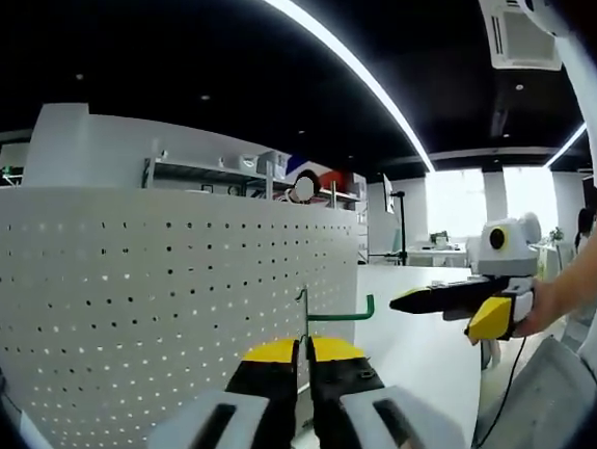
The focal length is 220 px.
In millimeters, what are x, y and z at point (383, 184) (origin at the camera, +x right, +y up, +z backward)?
(831, 398, -2019)

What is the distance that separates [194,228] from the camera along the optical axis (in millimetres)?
234

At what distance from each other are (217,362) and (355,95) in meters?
3.093

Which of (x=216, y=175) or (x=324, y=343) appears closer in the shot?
(x=324, y=343)

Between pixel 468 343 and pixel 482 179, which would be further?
pixel 482 179

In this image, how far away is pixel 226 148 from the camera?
2.983m

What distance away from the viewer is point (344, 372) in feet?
0.212

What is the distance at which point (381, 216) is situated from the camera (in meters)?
5.016

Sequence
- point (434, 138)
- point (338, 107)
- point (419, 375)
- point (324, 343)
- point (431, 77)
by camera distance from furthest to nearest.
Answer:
1. point (434, 138)
2. point (338, 107)
3. point (431, 77)
4. point (419, 375)
5. point (324, 343)

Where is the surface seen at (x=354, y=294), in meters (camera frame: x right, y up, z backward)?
(0.139, -0.172, -0.511)

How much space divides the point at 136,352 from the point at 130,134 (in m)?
2.848

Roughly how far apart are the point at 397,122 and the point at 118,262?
130.73 inches

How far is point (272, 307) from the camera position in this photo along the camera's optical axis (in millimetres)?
317

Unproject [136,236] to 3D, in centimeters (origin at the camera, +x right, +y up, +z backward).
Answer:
(-16.8, -1.0, -18.2)

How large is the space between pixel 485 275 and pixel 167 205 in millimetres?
379

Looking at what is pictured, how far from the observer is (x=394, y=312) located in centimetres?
76.7

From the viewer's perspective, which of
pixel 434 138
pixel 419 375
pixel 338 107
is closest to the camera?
pixel 419 375

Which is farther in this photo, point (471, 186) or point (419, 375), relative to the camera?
point (471, 186)

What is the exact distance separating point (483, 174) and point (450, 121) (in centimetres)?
227.7

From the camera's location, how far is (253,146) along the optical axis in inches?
132.23

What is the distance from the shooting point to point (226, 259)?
0.265 meters

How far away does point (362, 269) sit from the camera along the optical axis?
5.840ft

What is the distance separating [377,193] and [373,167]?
659 mm
